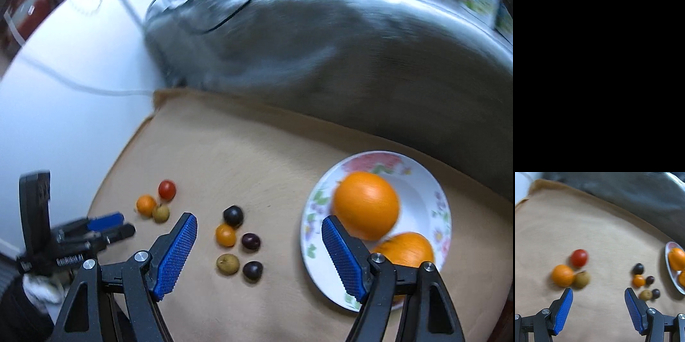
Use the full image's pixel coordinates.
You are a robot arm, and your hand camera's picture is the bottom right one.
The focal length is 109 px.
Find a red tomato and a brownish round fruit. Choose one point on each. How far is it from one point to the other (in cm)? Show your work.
Red tomato: at (579, 257), depth ≈ 18.7 cm
Brownish round fruit: at (582, 279), depth ≈ 17.6 cm
Offset in the image plane ≈ 3.7 cm
Depth offset = 18.7 - 17.6 = 1.1 cm
Distance = √(offset in the image plane² + depth offset²) = √(3.7² + 1.1²) = 3.9 cm
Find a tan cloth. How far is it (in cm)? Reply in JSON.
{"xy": [548, 228], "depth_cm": 20.9}
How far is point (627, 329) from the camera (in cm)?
18.0
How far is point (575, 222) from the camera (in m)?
0.239
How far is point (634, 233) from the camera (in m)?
0.291
